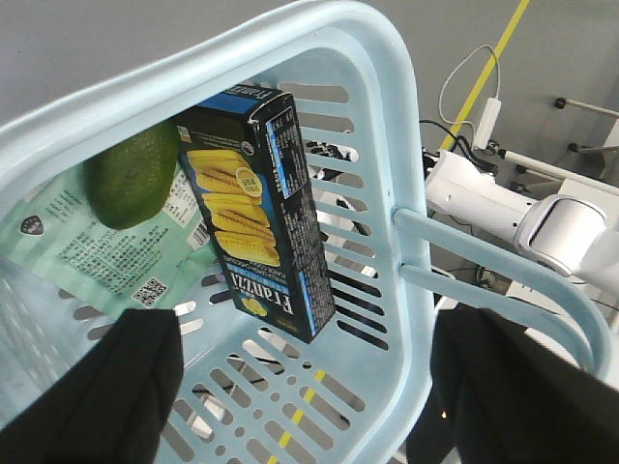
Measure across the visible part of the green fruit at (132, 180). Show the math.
Actual size ≈ 5.8 cm
Edge pixels: (90, 202), (176, 159)
Size in the image = √((176 − 90)² + (202 − 159)²) = 96 px
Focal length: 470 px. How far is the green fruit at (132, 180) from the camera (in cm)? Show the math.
Depth = focal length × actual size ÷ size in the image = 470 × 5.8 ÷ 96 = 28.4 cm
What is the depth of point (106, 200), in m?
0.29
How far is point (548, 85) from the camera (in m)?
2.53
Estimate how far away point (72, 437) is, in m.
0.07
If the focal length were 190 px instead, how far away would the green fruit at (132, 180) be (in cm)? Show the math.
Depth = focal length × actual size ÷ size in the image = 190 × 5.8 ÷ 96 = 11.5 cm
